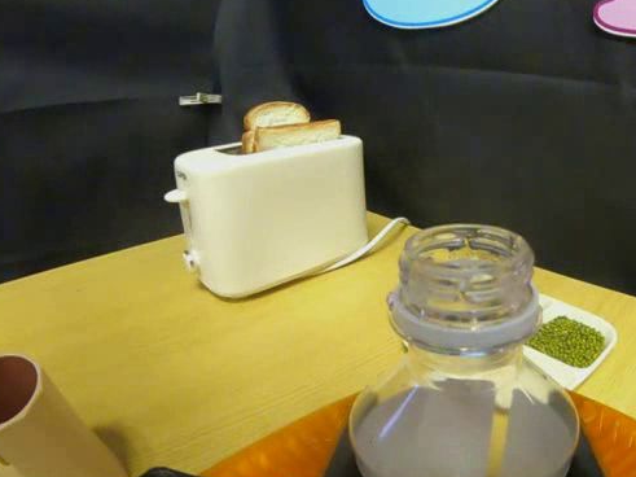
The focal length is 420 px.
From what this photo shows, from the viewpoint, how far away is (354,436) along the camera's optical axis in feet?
0.360

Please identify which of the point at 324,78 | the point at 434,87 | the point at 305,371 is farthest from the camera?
the point at 324,78

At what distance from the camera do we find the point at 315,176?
0.463 meters

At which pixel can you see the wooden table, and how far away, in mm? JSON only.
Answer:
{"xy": [175, 364], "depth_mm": 350}

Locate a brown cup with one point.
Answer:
[20, 423]

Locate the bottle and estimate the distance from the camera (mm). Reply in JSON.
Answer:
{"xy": [464, 416], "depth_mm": 90}

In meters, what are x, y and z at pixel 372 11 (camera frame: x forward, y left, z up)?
(0.597, -0.057, 0.419)

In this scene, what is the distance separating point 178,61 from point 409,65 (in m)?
0.711

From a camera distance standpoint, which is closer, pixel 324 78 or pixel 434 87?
pixel 434 87

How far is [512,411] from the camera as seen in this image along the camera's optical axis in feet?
0.290

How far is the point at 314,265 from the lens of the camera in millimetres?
502

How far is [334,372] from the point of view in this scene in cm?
31.1

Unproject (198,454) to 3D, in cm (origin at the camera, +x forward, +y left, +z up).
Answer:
(23.9, 9.2, -15.6)

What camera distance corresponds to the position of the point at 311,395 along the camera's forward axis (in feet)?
0.937

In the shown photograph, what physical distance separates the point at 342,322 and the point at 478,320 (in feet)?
1.036

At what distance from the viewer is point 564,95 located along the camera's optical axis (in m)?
0.394

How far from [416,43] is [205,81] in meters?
0.695

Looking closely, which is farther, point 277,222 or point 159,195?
point 159,195

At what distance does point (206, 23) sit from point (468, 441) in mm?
1199

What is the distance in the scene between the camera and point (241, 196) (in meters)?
0.425

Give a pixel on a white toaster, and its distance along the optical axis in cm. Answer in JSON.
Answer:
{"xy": [272, 215], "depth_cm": 45.1}
